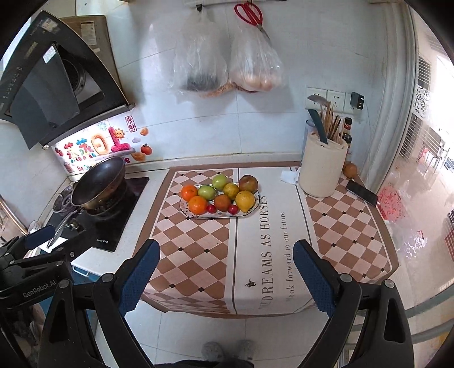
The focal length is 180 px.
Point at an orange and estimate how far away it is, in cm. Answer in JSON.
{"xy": [197, 203], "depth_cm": 55.4}
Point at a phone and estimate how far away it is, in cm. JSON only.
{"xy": [352, 187], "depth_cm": 57.8}
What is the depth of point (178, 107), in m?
0.610
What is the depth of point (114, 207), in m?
0.619
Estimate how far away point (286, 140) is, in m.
0.686
